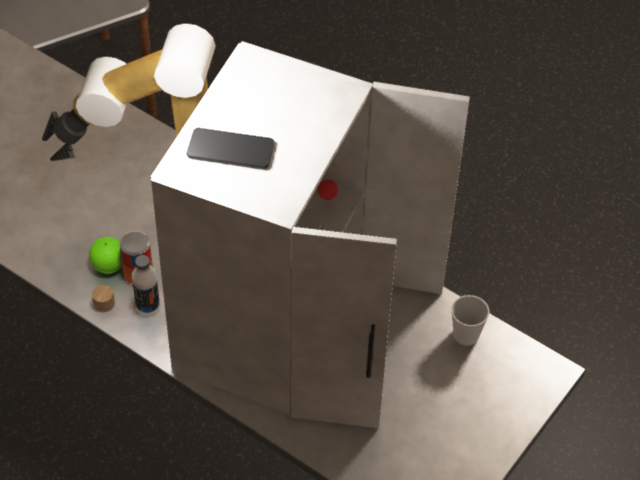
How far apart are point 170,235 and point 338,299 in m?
0.340

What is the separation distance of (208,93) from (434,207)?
0.563 meters

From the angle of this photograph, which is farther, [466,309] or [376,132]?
[466,309]

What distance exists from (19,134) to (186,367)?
81.2cm

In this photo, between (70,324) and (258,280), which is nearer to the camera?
(258,280)

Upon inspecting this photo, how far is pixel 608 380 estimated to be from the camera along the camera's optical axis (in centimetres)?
417.5

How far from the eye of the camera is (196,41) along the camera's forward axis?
9.953ft

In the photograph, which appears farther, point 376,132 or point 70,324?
point 70,324

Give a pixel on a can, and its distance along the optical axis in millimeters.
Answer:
(132, 250), 3306 millimeters

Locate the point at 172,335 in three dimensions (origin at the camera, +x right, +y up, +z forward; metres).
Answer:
(-0.305, -0.198, 3.155)

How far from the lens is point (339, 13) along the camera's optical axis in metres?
5.040

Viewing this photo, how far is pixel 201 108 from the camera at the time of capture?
287.8 centimetres

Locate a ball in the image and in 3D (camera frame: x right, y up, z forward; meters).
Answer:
(327, 189), at (0.015, 0.103, 3.113)

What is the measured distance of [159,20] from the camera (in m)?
5.004

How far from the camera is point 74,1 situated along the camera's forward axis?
4391mm

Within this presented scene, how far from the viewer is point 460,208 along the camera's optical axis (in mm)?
4539

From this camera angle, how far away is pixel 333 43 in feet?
16.252

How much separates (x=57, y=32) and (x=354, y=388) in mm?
1727

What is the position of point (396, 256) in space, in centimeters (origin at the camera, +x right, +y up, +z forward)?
(16.7, -3.6, 332.1)
